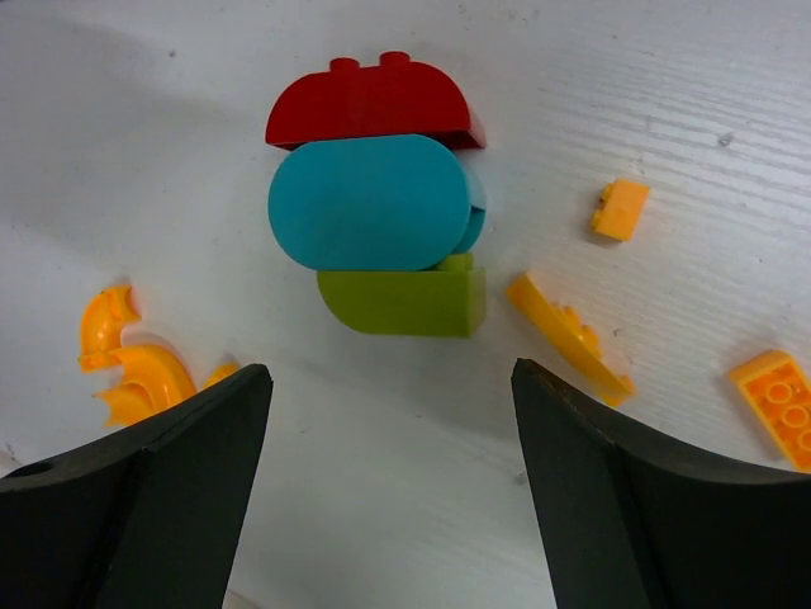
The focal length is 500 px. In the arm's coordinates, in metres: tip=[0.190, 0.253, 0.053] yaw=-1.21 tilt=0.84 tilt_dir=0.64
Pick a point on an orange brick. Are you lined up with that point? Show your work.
Orange brick: pixel (773, 383)
Going straight down, the gripper lands at: (420, 354)
Gap right in the image ≈ 0.106 m
Gap up in the image ≈ -0.003 m
Image right, in the arm's axes = (cos(yaw), sin(yaw)) = (cos(-1.21), sin(-1.21)) = (0.353, -0.936)
Image up, in the arm's axes = (-sin(yaw), cos(yaw)) = (0.936, 0.353)
Move = gap right × image right + gap up × image up = 0.106 × (0.353, -0.936) + (-0.003) × (0.936, 0.353) = (0.035, -0.100) m
Goal = tip + move = (0.190, 0.253) + (0.035, -0.100) = (0.225, 0.153) m
Length of the move = √(0.035² + (-0.100)²) = 0.106 m
Lined up (within 0.02 m)? 0.106 ≥ 0.02, so no
